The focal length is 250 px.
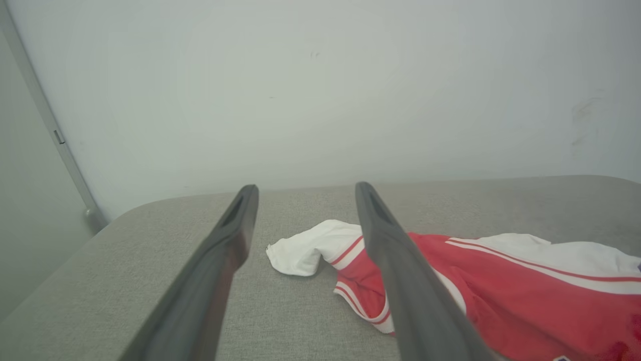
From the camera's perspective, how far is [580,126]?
65.8 centimetres

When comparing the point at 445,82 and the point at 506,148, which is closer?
the point at 445,82

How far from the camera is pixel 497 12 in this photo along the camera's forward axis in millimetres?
538

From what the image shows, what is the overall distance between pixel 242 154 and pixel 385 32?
1.484 feet

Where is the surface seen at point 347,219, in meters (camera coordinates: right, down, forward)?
(0.045, 0.071, 0.386)

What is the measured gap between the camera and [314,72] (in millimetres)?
573

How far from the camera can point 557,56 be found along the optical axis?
58.2cm

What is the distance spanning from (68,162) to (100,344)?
627 mm

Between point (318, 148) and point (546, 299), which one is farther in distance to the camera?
point (318, 148)

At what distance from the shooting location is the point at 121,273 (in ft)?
1.014

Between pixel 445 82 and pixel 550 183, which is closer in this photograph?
pixel 550 183

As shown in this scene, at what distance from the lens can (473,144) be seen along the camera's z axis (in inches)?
26.11

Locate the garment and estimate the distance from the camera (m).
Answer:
[501,291], 0.209 m

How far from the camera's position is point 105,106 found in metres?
0.586

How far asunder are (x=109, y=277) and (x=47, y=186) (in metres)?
0.480

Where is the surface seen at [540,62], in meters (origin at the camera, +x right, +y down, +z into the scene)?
(0.552, -0.279, 0.586)

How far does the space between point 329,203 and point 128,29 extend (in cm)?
57.7

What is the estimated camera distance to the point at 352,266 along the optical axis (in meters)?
0.261
